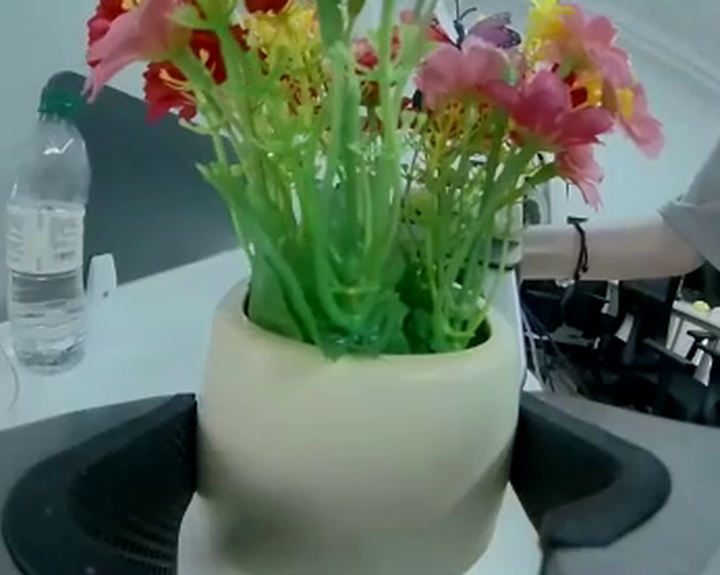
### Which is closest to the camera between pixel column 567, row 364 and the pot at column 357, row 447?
the pot at column 357, row 447

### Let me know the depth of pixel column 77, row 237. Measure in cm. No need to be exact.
19 cm

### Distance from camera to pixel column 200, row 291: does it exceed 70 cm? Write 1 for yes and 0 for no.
0

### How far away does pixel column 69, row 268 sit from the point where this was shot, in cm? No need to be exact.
19 cm

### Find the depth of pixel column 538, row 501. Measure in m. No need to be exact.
0.07 m

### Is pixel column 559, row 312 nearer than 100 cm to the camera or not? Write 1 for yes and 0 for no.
0

